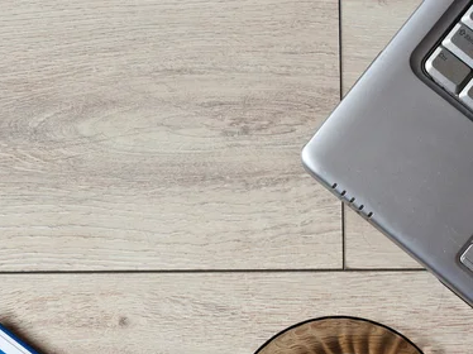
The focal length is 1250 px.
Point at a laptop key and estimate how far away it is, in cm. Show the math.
Location: (447, 70)
Edge pixels: (431, 54), (462, 85)
Apparent size = √((462 − 431)² + (85 − 54)²) = 44 px
Real size ≈ 2.4 cm
Depth = focal length × real size ÷ apparent size = 1250 × 2.4 ÷ 44 = 68.2 cm
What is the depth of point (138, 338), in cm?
81.7
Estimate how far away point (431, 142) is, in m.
0.711
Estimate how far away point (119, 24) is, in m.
0.829
